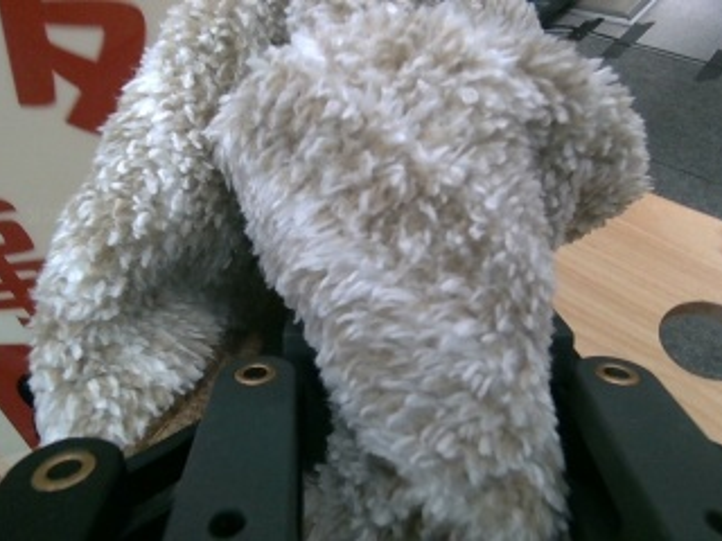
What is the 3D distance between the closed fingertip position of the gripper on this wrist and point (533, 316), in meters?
0.047

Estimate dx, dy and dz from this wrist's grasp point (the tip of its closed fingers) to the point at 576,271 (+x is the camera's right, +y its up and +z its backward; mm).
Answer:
(130, 6, -205)

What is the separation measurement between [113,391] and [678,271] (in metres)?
0.324

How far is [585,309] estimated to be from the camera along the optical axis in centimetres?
30.1

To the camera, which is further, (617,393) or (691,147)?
(691,147)

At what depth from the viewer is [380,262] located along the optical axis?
6.8cm

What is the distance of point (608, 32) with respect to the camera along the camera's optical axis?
1466 mm

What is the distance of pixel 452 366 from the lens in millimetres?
65

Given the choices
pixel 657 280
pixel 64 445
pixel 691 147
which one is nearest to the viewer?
pixel 64 445

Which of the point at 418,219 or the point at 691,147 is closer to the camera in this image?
the point at 418,219

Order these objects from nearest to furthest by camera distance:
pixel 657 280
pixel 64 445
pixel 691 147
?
pixel 64 445
pixel 657 280
pixel 691 147

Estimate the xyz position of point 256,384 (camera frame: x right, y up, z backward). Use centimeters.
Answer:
(-1.6, -1.7, -7.3)

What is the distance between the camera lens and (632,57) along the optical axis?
4.514ft

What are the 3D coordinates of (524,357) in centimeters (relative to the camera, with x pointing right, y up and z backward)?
(2.2, -1.2, -6.6)

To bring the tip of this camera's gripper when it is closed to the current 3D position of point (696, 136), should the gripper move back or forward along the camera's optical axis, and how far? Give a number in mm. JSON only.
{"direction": "forward", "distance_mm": 1054}

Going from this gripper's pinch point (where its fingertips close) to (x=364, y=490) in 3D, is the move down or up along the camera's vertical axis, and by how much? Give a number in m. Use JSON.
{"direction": "down", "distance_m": 0.026}

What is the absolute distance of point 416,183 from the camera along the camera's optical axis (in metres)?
0.068

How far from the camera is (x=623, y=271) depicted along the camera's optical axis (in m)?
0.309

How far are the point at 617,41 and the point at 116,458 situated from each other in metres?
1.734

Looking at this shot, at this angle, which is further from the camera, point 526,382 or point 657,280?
point 657,280

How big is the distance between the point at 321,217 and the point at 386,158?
0.49 inches

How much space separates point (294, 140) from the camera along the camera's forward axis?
7.3 centimetres

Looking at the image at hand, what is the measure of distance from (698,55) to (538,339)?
166.0 centimetres

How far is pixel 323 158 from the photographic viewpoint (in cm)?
7.1

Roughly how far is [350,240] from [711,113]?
4.833ft

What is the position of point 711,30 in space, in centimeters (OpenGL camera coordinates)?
(99.5, 68.2, -136.6)

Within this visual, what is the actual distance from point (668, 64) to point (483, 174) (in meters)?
1.607
